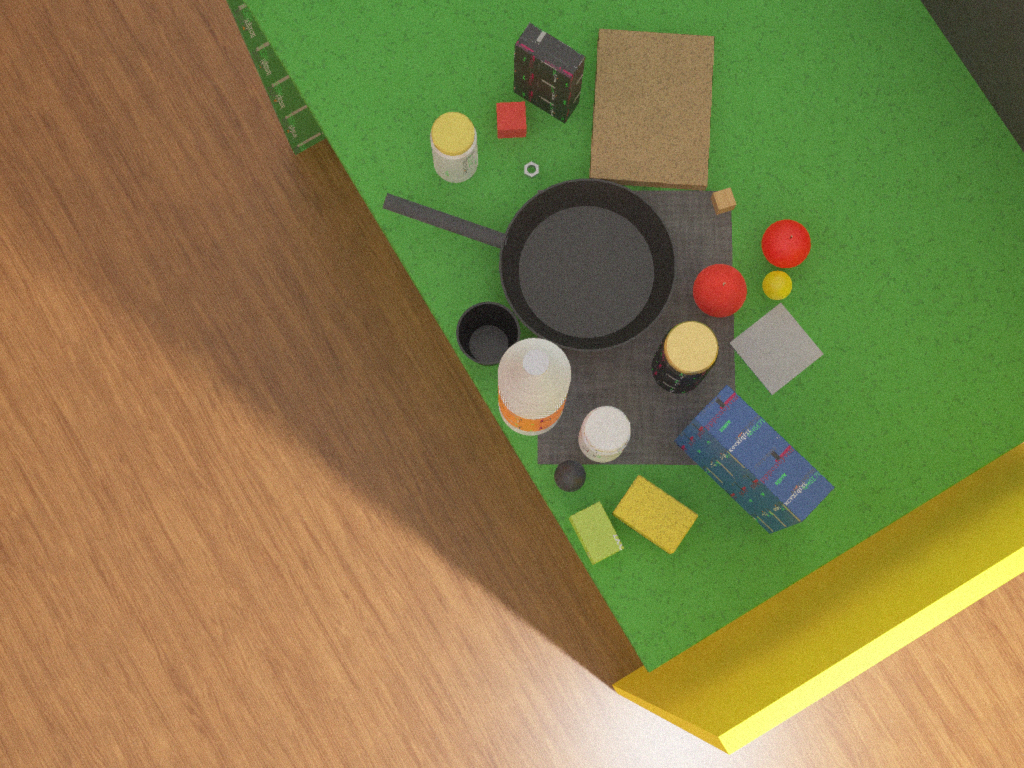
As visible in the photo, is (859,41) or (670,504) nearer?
(670,504)

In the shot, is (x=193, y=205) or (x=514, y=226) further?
(x=193, y=205)

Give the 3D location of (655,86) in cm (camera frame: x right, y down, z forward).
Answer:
(19.9, -41.3, 206.7)

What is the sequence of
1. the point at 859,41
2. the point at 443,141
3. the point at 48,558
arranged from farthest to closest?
the point at 48,558, the point at 859,41, the point at 443,141

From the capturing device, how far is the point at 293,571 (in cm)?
291.4

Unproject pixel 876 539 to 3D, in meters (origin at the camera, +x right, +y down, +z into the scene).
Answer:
(0.626, 0.267, 2.556)

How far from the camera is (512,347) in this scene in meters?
1.788

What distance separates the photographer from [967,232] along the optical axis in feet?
6.760

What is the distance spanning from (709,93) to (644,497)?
0.571m

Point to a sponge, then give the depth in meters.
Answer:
[654, 514], 1.958 meters

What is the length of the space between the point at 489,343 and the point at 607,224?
0.233m

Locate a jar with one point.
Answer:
[685,357]

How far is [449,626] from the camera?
9.508ft

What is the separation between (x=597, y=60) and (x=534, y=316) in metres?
0.372

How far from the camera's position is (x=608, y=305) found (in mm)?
2036

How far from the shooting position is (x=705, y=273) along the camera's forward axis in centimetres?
199.2

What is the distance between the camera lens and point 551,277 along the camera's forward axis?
2.042 m

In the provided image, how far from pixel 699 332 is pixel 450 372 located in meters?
1.160

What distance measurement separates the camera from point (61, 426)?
9.706 feet
